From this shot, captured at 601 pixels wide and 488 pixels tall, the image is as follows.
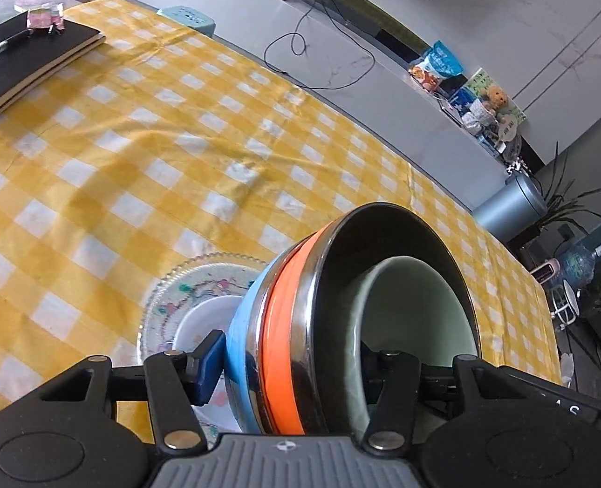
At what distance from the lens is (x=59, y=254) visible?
0.199 m

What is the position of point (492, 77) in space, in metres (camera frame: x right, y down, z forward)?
(0.943, -0.816, 1.372)

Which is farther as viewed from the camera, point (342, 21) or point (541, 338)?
point (342, 21)

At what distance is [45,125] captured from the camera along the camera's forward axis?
241mm

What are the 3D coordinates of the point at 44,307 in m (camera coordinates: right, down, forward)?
(-0.163, 0.039, 0.176)

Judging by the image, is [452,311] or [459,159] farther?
[459,159]

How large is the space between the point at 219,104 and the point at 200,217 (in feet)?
0.584

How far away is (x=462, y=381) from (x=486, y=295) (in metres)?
0.474

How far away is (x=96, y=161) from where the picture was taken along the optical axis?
252 mm

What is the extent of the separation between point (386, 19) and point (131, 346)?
65.46 inches

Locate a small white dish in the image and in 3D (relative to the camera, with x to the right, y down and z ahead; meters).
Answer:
[204, 317], at (-0.061, 0.047, 0.214)

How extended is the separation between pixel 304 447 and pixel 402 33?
68.00 inches

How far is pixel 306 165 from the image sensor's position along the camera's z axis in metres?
0.404

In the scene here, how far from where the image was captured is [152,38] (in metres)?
0.394

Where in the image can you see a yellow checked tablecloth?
(143,154)

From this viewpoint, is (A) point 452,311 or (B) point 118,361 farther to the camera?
(B) point 118,361

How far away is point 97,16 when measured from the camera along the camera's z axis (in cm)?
36.7

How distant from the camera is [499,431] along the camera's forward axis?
55mm

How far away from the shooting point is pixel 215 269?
245mm

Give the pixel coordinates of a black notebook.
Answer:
(13,61)

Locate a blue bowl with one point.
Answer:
(239,341)

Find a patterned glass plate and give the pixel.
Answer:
[172, 298]
